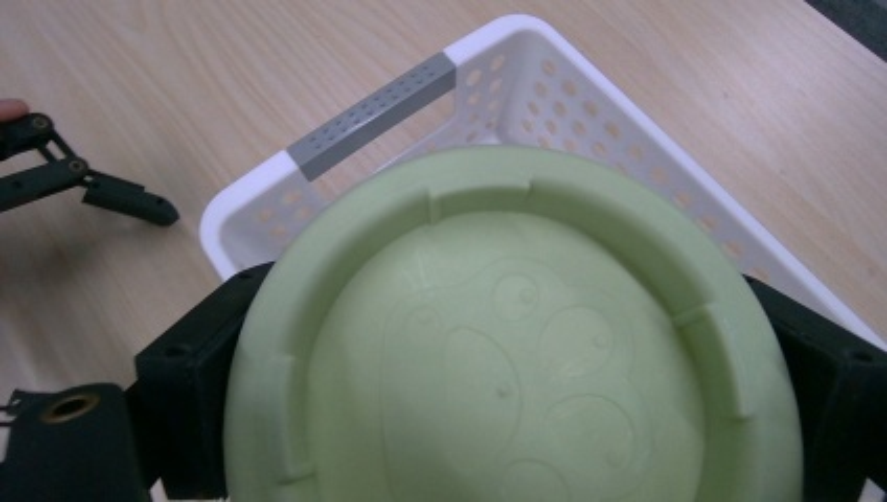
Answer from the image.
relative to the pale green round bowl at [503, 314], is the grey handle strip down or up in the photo up
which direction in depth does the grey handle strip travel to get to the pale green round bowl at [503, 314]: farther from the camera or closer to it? closer
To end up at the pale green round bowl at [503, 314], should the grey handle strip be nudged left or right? right
